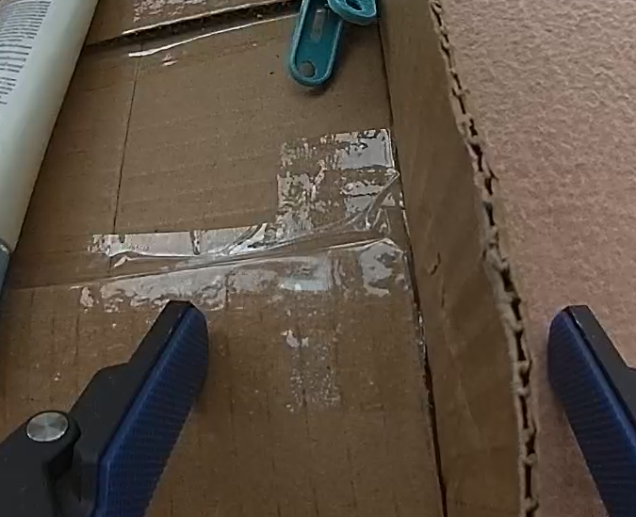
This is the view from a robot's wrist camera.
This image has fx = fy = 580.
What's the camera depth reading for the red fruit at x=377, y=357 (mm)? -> not in this picture
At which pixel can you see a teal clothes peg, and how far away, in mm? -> x=332, y=2, 144 mm
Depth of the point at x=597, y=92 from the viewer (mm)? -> 139 mm
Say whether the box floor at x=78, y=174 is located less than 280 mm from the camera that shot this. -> yes
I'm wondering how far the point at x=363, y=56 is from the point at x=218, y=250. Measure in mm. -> 66 mm
